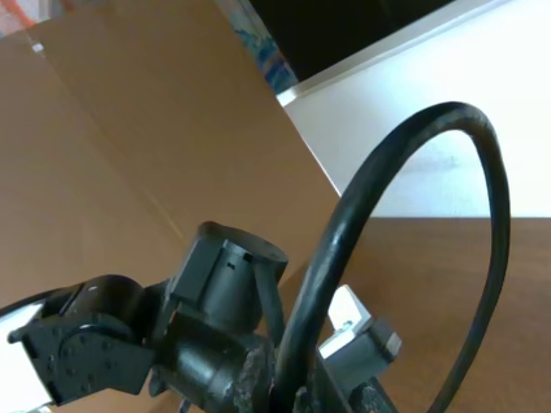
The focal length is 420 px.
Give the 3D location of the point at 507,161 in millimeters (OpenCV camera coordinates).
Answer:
(393, -76, 696)

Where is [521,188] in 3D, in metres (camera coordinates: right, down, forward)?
(0.424, -0.030, 0.707)

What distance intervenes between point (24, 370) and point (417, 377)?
1.618 feet

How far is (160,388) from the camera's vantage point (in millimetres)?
304

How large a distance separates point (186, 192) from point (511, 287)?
66.7cm

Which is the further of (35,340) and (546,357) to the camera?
(546,357)

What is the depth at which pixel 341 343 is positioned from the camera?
252mm

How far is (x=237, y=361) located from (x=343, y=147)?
2.590 feet

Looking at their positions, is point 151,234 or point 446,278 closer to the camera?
point 446,278

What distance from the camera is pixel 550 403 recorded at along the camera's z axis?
445 millimetres

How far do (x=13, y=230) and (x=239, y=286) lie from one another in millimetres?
692

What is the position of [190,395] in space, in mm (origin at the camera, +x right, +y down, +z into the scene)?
(-57, 128, 286)

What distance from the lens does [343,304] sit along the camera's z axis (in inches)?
11.24

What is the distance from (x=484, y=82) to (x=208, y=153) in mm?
593

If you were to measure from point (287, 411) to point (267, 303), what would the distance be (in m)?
0.212

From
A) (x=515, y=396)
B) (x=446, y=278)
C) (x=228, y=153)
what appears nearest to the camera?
(x=515, y=396)

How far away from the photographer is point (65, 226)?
0.841m

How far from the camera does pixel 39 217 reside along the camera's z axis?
0.820 m

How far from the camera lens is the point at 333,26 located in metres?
0.925

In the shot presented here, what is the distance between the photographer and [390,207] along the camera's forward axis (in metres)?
1.013

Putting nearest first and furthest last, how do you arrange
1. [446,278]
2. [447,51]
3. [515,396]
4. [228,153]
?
[515,396] < [447,51] < [446,278] < [228,153]

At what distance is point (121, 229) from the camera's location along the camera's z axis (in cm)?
89.0

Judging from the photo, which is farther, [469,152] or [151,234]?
[151,234]
